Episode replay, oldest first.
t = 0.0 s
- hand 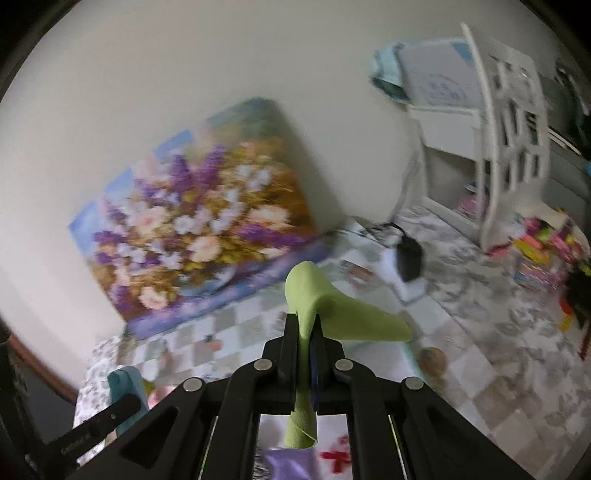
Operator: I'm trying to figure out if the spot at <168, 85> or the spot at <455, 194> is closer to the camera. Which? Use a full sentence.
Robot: Comparing the spot at <168, 85> and the spot at <455, 194>, the smaller distance from the camera belongs to the spot at <168, 85>.
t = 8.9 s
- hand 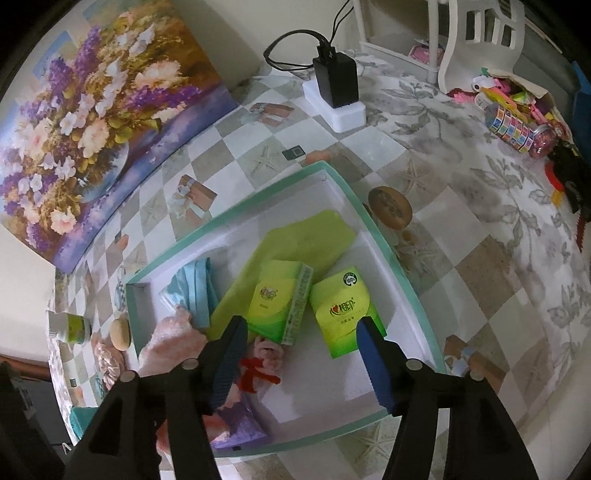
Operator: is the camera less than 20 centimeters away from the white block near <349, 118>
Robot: no
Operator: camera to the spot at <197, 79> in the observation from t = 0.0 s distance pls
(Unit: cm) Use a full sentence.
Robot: The estimated depth of the spot at <197, 79> in the observation from t = 0.0 s from the camera is 33.0 centimeters.
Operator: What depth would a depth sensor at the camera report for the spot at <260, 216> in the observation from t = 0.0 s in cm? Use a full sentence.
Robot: The spot at <260, 216> in the observation from t = 0.0 s is at a depth of 46.6 centimeters.
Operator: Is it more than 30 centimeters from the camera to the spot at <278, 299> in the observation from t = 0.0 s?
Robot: yes
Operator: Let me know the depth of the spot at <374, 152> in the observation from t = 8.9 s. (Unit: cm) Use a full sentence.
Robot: By my estimate, the spot at <374, 152> in the observation from t = 8.9 s is 23.8 centimeters from the camera.
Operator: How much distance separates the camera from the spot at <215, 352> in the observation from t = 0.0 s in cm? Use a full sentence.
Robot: The spot at <215, 352> in the observation from t = 0.0 s sits 42.0 centimeters from the camera.
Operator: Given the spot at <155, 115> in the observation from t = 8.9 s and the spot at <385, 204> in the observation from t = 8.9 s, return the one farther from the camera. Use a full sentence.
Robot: Ranking the spot at <155, 115> in the observation from t = 8.9 s and the spot at <385, 204> in the observation from t = 8.9 s by depth, the farther comes out as the spot at <155, 115> in the observation from t = 8.9 s.
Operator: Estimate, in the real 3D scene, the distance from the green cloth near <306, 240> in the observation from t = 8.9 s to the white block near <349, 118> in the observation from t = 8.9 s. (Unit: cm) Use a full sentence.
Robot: The white block near <349, 118> in the observation from t = 8.9 s lies at a distance from the green cloth near <306, 240> in the observation from t = 8.9 s of about 17.1 centimeters.
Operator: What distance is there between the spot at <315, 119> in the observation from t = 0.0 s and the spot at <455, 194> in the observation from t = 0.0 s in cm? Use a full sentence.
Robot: A straight line from the spot at <315, 119> in the observation from t = 0.0 s to the spot at <455, 194> in the observation from t = 0.0 s would be 49.5 centimeters long.
